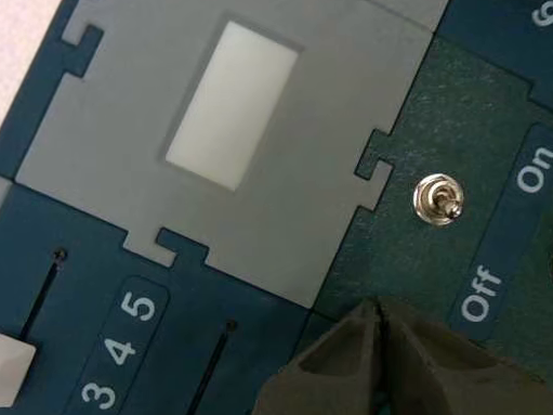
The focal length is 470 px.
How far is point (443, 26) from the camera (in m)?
0.15
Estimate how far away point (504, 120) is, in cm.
15.7
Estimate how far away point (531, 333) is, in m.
0.16
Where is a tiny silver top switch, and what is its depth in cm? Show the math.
Pixel: (438, 202)
Opposite edges: (438, 173), (438, 225)
Size in pixels = 225 - 173 = 52 px
True size ≈ 1.7 cm
Depth = focal length × true size / size in pixels = 470 × 1.7 / 52 = 15.4 cm
